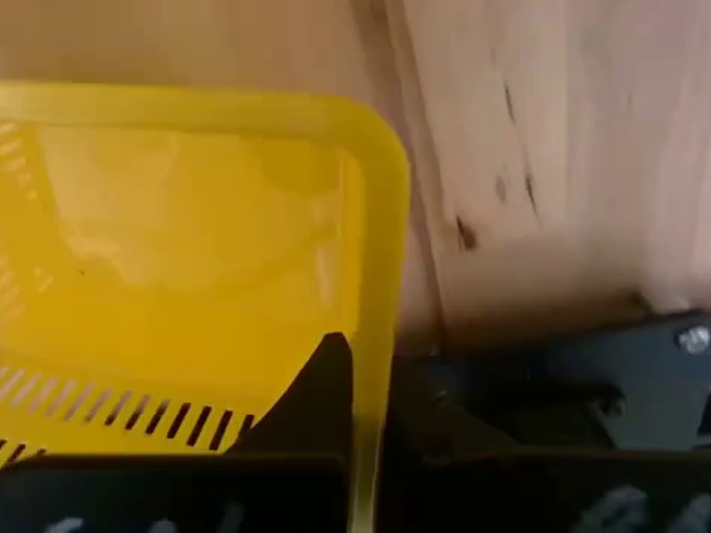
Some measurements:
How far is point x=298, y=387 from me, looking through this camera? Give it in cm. Around 7.6 cm.
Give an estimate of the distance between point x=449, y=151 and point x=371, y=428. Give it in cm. Approximately 10.3 cm.
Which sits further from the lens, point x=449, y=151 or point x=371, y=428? Point x=449, y=151 is further.
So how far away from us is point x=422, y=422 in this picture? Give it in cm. 6.7 cm or so.
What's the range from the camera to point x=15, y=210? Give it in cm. Maybe 16.2 cm.
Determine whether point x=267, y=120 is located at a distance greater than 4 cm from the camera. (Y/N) Y.
